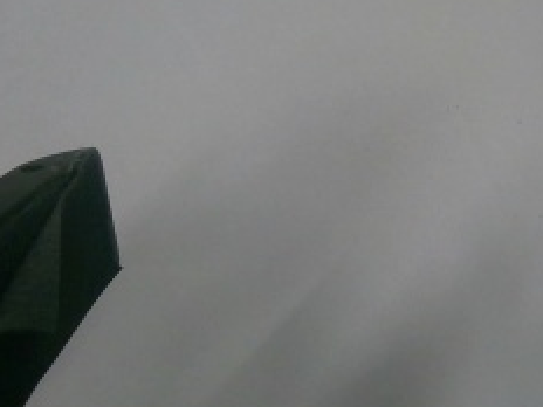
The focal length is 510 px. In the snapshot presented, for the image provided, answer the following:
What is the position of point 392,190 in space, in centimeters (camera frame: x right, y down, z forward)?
(3.7, -0.4, 15.1)

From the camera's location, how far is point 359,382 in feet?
0.42

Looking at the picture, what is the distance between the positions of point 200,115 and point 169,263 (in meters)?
0.05

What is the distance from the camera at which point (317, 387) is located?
130 mm

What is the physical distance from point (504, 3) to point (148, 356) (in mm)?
171

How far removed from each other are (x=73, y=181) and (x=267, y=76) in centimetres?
10.5

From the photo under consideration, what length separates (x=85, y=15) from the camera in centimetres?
18.9

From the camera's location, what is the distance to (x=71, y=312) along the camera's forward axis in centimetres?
7.9

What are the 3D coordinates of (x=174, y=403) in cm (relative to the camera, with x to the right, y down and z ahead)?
(-2.4, 5.0, 13.1)

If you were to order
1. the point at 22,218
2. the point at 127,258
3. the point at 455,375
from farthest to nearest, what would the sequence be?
the point at 127,258 → the point at 455,375 → the point at 22,218

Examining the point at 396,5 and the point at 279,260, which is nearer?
the point at 279,260

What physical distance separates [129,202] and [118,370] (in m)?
0.05

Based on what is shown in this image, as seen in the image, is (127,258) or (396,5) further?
(396,5)

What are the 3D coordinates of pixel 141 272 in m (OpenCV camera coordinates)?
(-0.035, 0.019, 0.147)

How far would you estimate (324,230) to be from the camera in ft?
0.48

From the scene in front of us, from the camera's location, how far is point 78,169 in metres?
0.08

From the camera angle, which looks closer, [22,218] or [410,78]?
[22,218]

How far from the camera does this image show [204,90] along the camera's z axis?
17.2 cm

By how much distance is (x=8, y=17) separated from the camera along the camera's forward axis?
191mm

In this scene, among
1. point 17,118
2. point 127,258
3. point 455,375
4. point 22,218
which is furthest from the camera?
point 17,118

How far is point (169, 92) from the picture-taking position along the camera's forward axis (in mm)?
172
